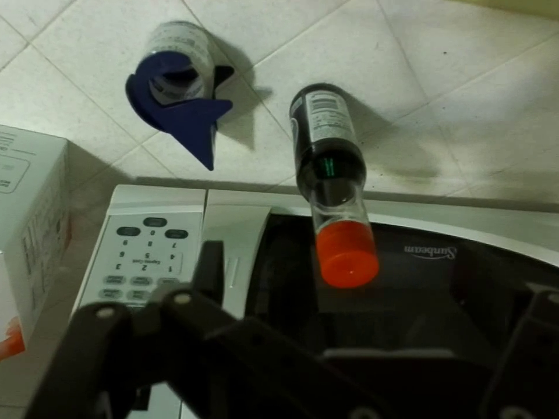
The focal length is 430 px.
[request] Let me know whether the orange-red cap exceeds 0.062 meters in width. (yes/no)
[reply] No.
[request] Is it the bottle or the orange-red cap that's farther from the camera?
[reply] The bottle.
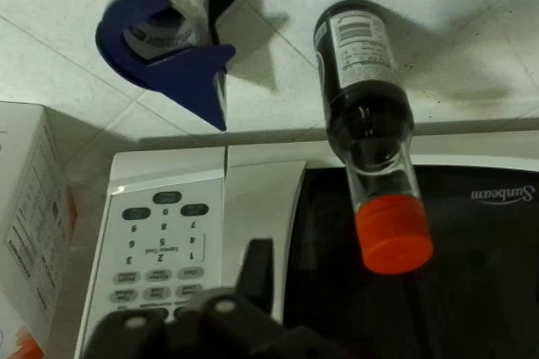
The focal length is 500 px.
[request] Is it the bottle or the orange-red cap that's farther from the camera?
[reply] The bottle.
